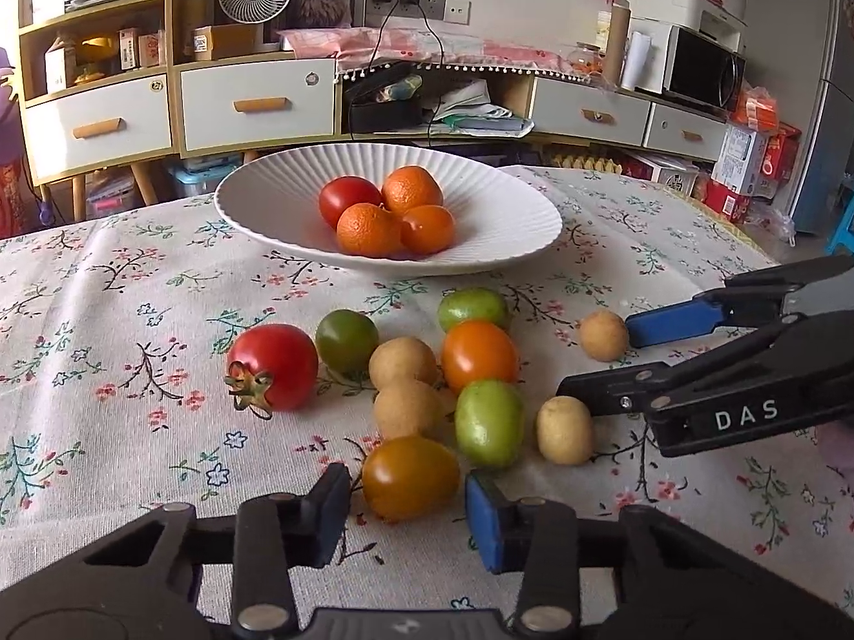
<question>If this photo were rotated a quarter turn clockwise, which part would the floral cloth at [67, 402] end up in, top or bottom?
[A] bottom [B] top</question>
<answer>[B]</answer>
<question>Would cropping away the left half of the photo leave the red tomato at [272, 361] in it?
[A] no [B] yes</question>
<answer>[A]</answer>
